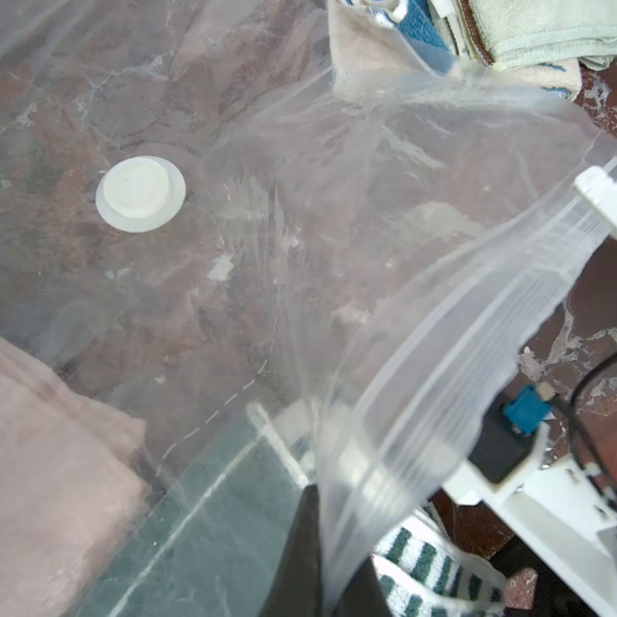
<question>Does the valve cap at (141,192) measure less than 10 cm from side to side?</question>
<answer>Yes</answer>
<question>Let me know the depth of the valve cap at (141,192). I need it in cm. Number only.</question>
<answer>23.6</answer>
